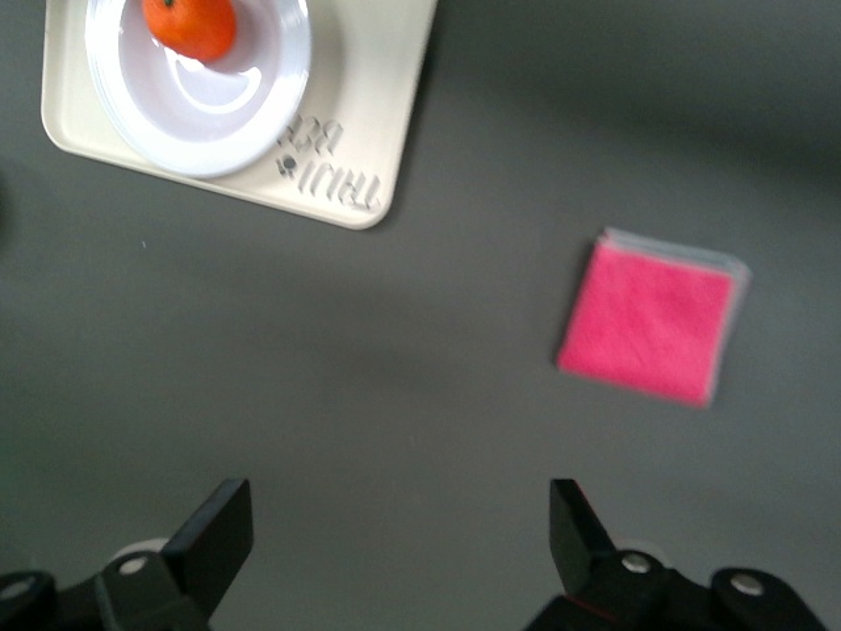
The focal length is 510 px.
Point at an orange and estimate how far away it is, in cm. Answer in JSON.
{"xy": [197, 26], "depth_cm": 42.2}
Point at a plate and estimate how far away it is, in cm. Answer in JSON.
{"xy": [200, 118], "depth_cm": 48.6}
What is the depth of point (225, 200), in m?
0.50
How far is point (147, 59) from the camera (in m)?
0.49
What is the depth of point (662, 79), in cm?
39.5
